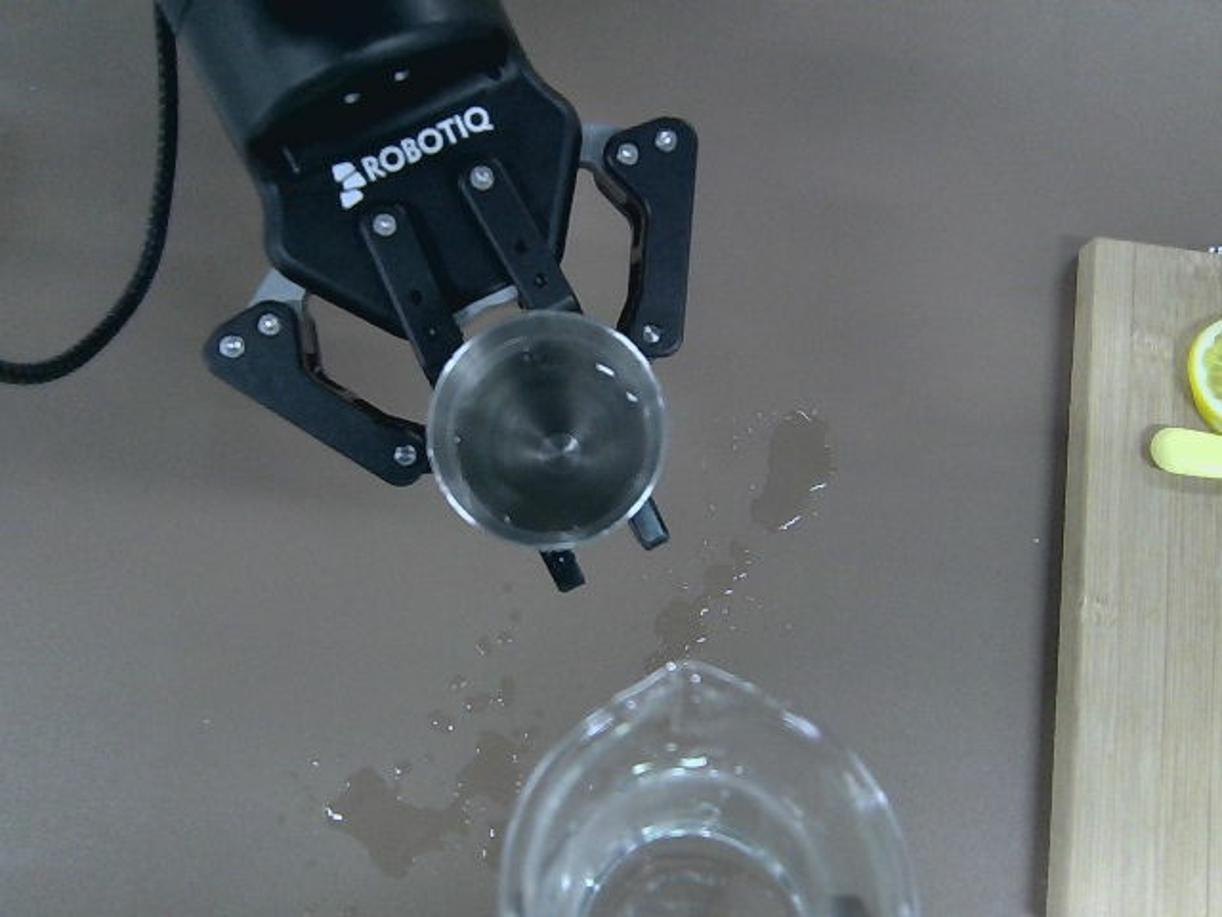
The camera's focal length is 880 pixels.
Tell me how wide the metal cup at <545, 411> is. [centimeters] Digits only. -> 4.7
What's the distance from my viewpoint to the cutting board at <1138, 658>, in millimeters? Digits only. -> 405
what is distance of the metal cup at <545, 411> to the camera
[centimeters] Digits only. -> 18.3
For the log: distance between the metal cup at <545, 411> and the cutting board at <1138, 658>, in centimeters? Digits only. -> 35.3
